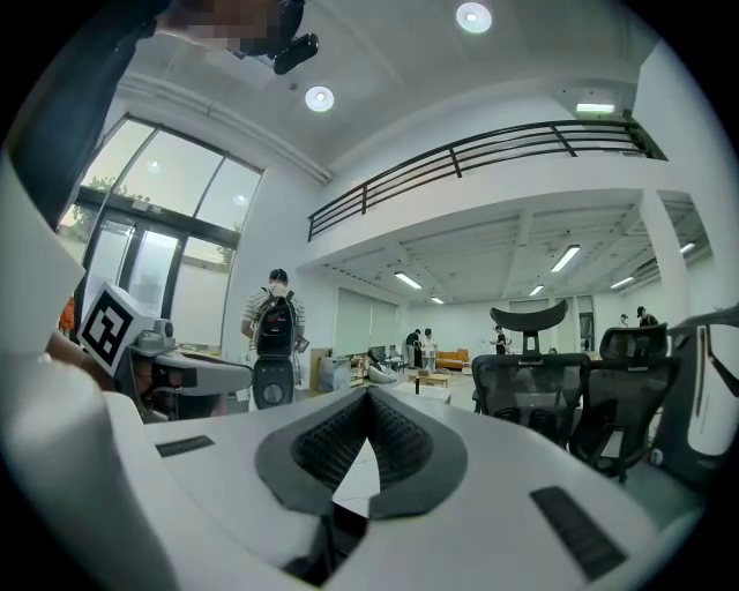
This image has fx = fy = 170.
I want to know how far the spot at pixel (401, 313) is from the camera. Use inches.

248.9

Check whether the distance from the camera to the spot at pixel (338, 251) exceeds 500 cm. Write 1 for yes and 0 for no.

0

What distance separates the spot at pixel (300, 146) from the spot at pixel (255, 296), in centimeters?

357.3

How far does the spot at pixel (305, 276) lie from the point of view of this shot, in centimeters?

347.7

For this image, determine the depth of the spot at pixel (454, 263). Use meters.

3.363

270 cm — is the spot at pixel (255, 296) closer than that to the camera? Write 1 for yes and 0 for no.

1

